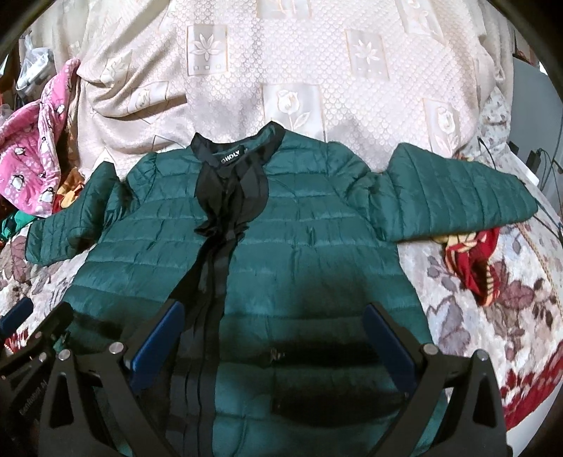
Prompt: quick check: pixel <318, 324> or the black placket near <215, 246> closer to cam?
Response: pixel <318, 324>

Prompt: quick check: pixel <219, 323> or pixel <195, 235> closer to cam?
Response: pixel <219, 323>

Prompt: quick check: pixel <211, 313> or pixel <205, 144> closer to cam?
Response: pixel <211, 313>

